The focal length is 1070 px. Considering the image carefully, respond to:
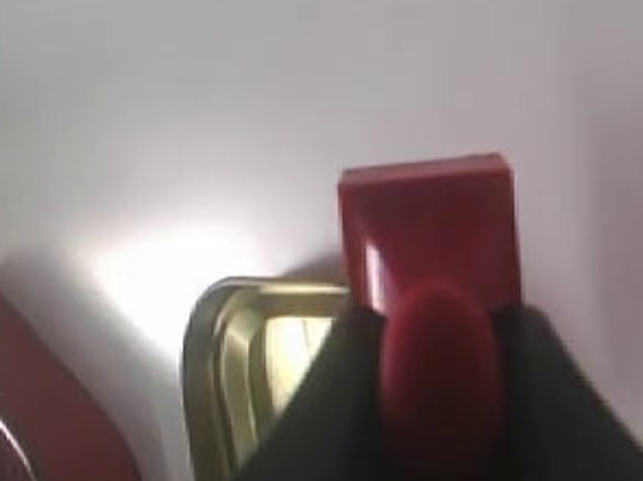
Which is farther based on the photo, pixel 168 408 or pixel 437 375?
pixel 168 408

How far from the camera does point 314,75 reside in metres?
0.20

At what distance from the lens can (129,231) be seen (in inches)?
10.42

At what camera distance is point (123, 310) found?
10.80 inches

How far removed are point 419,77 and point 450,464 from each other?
0.09m

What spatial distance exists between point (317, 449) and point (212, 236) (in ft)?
0.48

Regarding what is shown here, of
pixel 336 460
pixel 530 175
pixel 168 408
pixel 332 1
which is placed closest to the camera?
pixel 336 460

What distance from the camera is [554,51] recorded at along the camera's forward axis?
0.496ft

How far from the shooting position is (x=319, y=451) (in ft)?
0.30

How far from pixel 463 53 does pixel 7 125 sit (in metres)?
0.19

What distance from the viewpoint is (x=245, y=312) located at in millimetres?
223

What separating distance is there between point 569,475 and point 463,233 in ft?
0.12

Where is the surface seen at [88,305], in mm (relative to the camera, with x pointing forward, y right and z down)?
(289, -60, 16)

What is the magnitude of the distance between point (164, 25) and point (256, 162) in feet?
0.14

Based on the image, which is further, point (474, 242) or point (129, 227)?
point (129, 227)

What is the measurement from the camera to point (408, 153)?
7.08 inches

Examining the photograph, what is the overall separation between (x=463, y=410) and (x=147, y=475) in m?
0.19

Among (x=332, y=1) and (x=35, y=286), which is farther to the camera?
(x=35, y=286)

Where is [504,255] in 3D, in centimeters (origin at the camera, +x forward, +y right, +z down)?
(11.3, 1.9, 0.2)

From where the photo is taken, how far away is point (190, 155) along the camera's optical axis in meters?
0.23

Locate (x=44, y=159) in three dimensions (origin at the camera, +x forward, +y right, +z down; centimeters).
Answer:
(29.8, -7.4, -2.2)

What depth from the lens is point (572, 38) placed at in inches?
5.84

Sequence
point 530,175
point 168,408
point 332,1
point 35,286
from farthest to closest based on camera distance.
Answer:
1. point 35,286
2. point 168,408
3. point 332,1
4. point 530,175
